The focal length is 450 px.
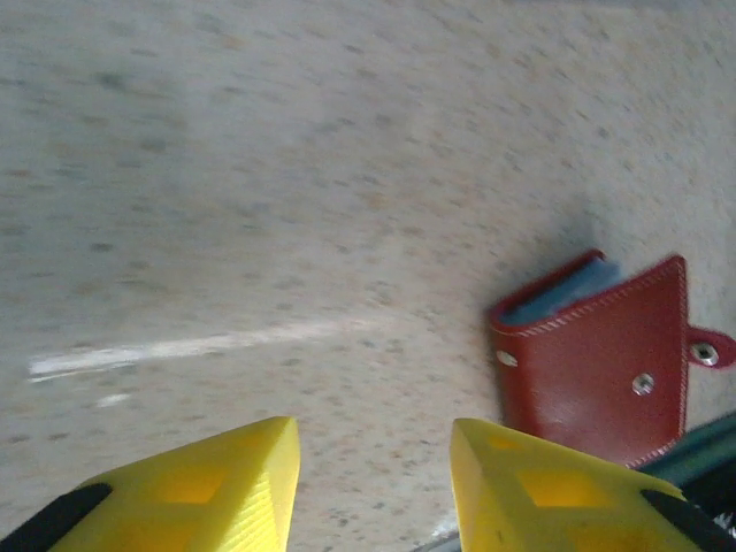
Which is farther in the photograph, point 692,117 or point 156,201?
point 692,117

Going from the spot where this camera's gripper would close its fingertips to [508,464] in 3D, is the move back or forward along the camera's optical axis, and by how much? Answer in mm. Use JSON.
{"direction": "back", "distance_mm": 23}

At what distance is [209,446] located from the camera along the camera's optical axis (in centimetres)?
7.6

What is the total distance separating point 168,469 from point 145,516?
1.2 centimetres

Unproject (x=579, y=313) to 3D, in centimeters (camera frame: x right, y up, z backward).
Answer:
(7.9, -1.4, -16.8)

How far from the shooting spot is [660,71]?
189 mm

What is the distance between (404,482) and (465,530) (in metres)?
0.115

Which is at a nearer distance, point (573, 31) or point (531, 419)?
point (573, 31)

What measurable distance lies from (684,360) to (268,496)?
0.643ft

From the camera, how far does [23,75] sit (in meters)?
0.096

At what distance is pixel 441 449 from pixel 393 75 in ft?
0.496

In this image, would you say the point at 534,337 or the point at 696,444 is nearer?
the point at 534,337

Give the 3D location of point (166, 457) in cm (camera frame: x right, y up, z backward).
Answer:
(-3.3, -2.9, -7.2)

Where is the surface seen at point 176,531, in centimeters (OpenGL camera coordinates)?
(-2.5, -3.4, -5.9)

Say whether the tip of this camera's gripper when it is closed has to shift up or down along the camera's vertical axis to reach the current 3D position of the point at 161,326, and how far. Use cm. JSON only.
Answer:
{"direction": "up", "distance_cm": 2.0}

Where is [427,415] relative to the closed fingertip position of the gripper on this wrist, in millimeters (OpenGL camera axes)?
(23, -24, -92)

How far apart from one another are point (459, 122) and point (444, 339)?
0.267 ft

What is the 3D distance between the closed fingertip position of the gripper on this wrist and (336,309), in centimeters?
6.2

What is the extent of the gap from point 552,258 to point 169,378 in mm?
155

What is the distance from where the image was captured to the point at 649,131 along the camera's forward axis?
7.76 inches

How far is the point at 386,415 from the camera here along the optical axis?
175 mm

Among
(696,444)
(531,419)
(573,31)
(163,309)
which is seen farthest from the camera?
(696,444)

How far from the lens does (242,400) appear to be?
14.4 cm

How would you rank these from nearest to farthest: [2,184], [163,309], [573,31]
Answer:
[2,184], [163,309], [573,31]

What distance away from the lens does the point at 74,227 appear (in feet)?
0.357

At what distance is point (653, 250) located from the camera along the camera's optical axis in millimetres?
225

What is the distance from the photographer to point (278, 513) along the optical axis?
7.9 cm
